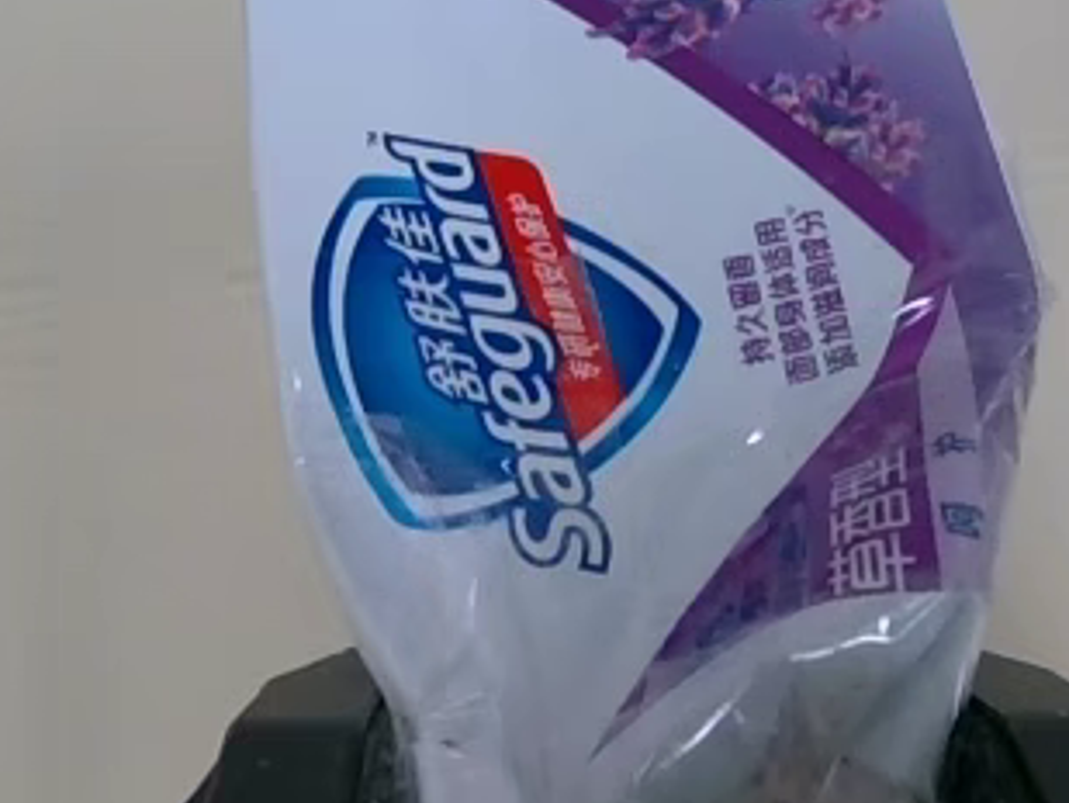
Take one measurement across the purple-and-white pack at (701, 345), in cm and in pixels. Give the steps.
Actual size ≈ 5.3 cm
Edges: (288, 427), (1031, 280)
Size in pixels = √((1031 - 288)² + (427 - 280)²) = 757 px
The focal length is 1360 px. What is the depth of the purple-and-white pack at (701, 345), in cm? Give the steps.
Distance from the camera = focal length × actual size / size in pixels = 1360 × 5.3 / 757 = 9.5 cm
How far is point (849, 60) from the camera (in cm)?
10.4
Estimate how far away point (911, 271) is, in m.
0.094
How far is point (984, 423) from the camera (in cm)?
9.0
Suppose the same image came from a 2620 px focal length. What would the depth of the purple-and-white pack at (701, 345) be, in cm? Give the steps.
Distance from the camera = focal length × actual size / size in pixels = 2620 × 5.3 / 757 = 18.3 cm
